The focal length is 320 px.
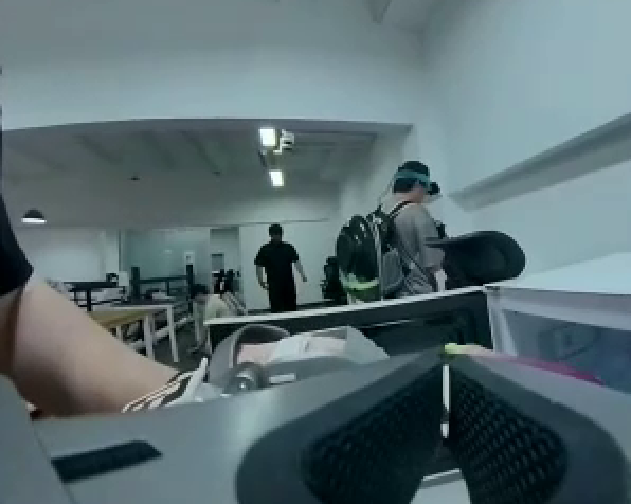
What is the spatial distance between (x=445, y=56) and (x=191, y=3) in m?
2.16

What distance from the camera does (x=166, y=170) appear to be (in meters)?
5.20

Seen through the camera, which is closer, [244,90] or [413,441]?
[413,441]

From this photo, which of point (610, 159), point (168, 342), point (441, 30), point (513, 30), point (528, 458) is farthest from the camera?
point (168, 342)

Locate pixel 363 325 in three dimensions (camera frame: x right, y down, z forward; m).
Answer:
(0.053, 0.087, 0.387)

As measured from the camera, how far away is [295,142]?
4544mm

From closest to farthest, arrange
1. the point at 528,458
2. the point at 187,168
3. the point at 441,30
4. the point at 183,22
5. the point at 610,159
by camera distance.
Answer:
1. the point at 528,458
2. the point at 610,159
3. the point at 441,30
4. the point at 183,22
5. the point at 187,168

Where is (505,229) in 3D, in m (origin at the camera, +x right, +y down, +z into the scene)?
(1.236, -0.124, 1.872)

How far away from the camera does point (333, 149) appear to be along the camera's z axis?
4.74 metres

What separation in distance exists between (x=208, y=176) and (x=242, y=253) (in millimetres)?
1288

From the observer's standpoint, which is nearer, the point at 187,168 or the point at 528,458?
the point at 528,458

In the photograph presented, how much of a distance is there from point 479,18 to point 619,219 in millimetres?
1594

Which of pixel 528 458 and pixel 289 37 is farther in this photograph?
pixel 289 37

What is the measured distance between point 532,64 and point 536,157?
0.52m

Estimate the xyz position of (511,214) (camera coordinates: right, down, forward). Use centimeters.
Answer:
(123.0, -21.7, 177.6)

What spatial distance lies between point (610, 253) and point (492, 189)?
3.336 ft

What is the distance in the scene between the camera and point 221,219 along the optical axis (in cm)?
523.6

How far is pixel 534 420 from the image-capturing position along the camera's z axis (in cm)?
6.5

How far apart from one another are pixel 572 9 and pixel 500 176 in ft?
3.52

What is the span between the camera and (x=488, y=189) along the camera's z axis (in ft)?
6.50

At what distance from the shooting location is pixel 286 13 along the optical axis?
237.5 centimetres

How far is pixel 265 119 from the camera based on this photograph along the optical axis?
2421 mm

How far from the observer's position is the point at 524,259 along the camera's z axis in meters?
0.66
